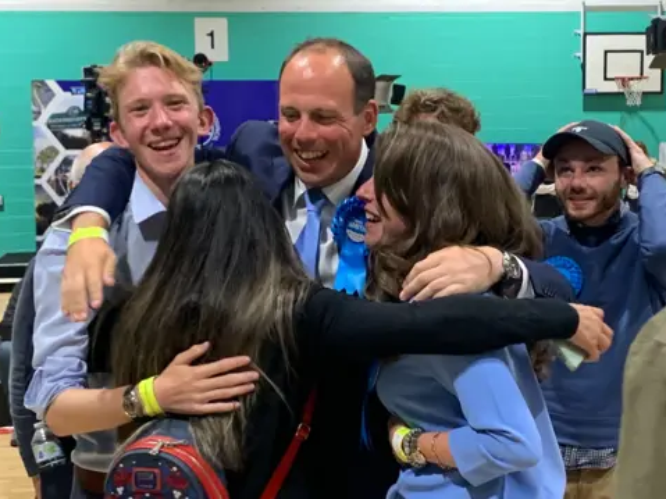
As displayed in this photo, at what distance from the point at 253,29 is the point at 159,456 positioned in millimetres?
10081

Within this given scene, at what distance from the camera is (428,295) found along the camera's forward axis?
4.75 ft

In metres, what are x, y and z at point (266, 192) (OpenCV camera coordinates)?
(-0.16, -0.13, 2.00)

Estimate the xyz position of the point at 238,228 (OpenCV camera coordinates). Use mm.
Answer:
(-164, -36, 1473)

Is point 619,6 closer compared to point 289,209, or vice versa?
point 289,209

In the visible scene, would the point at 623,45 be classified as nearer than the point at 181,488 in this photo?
No

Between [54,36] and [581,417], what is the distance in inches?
385

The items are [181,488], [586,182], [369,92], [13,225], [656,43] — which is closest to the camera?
[181,488]

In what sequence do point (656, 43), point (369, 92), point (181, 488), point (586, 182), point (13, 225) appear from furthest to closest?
point (13, 225) → point (656, 43) → point (586, 182) → point (369, 92) → point (181, 488)

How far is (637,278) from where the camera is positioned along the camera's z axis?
2458 mm

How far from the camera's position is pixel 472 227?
1.52 m

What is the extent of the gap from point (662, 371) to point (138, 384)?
94cm

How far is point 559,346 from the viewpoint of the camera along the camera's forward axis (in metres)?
1.55

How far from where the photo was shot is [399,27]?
1116 centimetres

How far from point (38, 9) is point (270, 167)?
972 cm

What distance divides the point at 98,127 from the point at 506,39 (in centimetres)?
780

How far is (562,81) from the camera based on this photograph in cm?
1136

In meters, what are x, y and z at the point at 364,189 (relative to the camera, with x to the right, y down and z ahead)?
(0.07, -0.12, 1.76)

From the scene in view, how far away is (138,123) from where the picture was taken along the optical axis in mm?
1840

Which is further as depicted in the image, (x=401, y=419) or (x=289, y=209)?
(x=289, y=209)

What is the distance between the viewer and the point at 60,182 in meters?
10.6

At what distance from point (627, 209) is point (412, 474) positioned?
1521 millimetres

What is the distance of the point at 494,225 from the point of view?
1.54m
